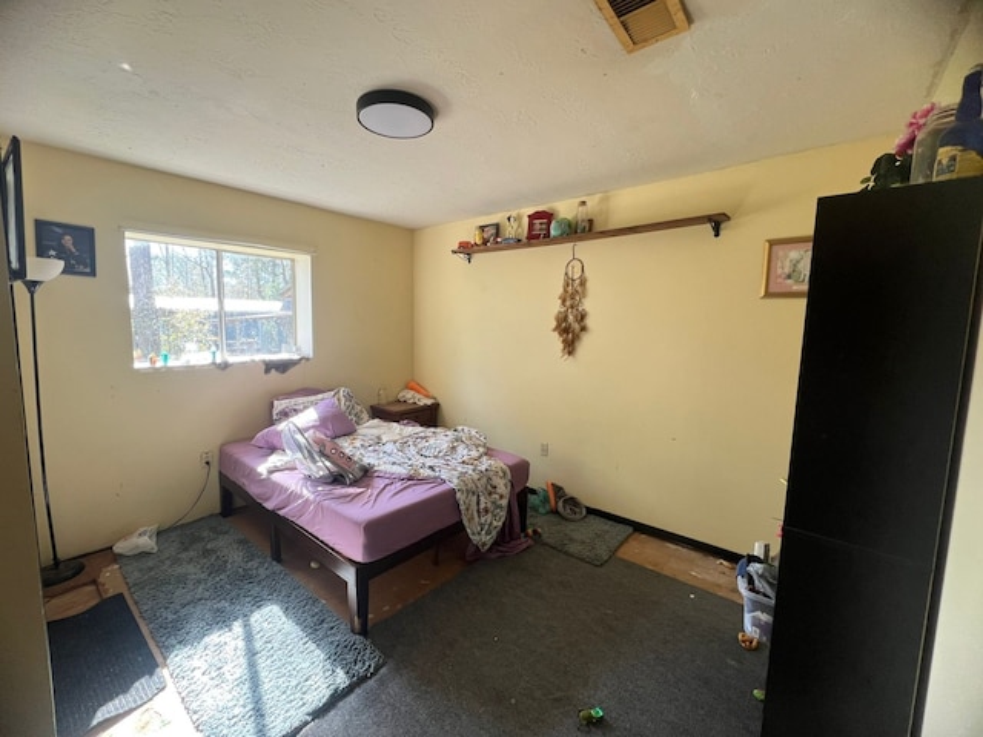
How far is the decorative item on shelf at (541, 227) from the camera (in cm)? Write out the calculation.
Edge pixels: (539, 210), (539, 240)
True size ≈ 24.2 cm
Size in pixels = 240 - 210 = 30 px
Focal length ≈ 400 px
Distance = focal length * true size / size in pixels = 400 * 24.2 / 30 = 322.7 cm
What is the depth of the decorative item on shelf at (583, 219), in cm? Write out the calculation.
Edge pixels: (585, 200), (585, 233)
True size ≈ 25.6 cm
Size in pixels = 233 - 200 = 33 px
Distance = focal length * true size / size in pixels = 400 * 25.6 / 33 = 310.3 cm
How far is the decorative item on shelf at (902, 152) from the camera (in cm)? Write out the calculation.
Edge pixels: (934, 103), (879, 187)
True size ≈ 30.9 cm
Size in pixels = sqrt((934 - 879)^2 + (187 - 103)^2) = 100 px
Distance = focal length * true size / size in pixels = 400 * 30.9 / 100 = 123.6 cm
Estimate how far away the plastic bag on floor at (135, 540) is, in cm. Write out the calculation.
Edge pixels: (112, 546), (157, 538)
True size ≈ 28.7 cm
Size in pixels = sqrt((157 - 112)^2 + (546 - 538)^2) = 46 px
Distance = focal length * true size / size in pixels = 400 * 28.7 / 46 = 249.6 cm
